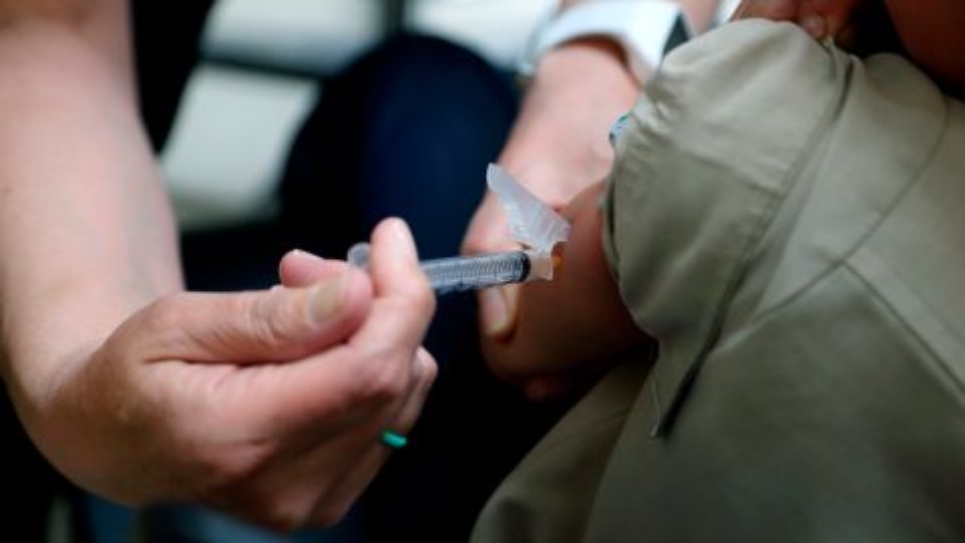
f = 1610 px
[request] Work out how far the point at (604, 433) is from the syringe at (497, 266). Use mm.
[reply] 84
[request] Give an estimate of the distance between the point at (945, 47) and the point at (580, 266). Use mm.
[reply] 165
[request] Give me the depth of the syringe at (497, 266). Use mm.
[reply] 593
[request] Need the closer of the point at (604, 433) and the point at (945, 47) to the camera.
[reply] point at (945, 47)
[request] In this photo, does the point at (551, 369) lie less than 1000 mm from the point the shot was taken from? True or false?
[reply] True
